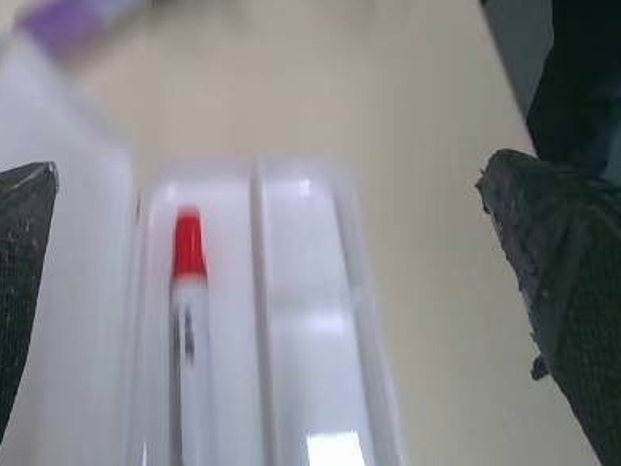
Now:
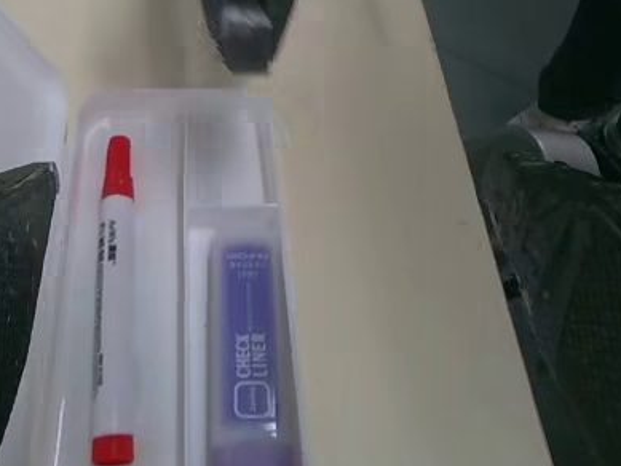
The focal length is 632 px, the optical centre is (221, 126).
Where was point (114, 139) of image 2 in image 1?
[182, 210]
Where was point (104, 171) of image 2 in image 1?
[173, 247]
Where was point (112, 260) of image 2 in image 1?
[188, 351]
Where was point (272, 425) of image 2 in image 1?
out of view
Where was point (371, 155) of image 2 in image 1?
[462, 229]
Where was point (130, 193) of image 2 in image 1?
[202, 271]
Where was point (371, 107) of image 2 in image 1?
[458, 174]
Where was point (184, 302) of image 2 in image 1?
[269, 400]
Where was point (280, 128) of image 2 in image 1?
[361, 198]
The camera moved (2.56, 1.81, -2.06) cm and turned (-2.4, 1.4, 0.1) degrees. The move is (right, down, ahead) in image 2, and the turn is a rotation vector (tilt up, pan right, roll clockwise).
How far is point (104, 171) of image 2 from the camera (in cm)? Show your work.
Match in image 1: (173, 247)
Lens distortion: small
With the camera's turn undone = (173, 247) rotated by (2.4, -1.4, -0.1) degrees = (158, 220)
Shift in x = 158 − 104 = 54 px
Pixels from centre = 158 − 221 = -63 px
Depth = (focal length × move right − pixels from centre × move ahead) / shift = (632 × 2.56 − (-63) × (-2.06)) / 54 = (1617.92 − 129.78) / 54 = 1488.14 / 54 = 27.6 cm
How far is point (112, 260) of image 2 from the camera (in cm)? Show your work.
Match in image 1: (188, 351)
Lens distortion: small
With the camera's turn undone = (188, 351) rotated by (2.4, -1.4, -0.1) degrees = (173, 322)
Shift in y = 322 − 260 = 62 px
Pixels from centre = 322 − 126 = 196 px
Depth = (focal length × move down − pixels from centre × move ahead) / shift = (632 × 1.81 − 196 × (-2.06)) / 62 = (1143.92 − (-403.76)) / 62 = 1547.68 / 62 = 25.0 cm
